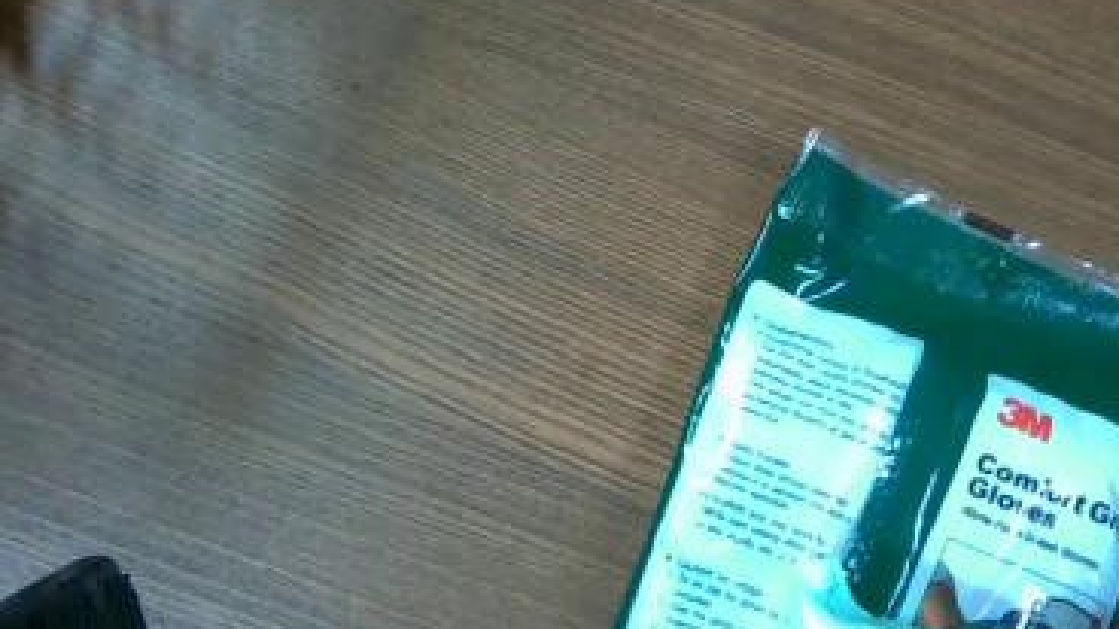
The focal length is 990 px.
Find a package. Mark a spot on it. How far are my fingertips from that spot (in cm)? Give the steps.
Where the fingertips would meet: at (651, 614), depth: about 9.5 cm
Package: at (938, 426), depth: about 26.9 cm
Ahead = object depth - fingertip depth = 26.9 - 9.5 = 17.4 cm
Right of the fingertips: about 7.6 cm
Down from the fingertips: about 1.1 cm
Total distance = sqrt(ahead^2 + right^2 + down^2) = sqrt(17.4^2 + 7.6^2 + 1.1^2) = 19.0 cm
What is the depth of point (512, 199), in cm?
28.5
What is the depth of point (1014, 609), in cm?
26.4
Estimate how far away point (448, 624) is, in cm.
26.4
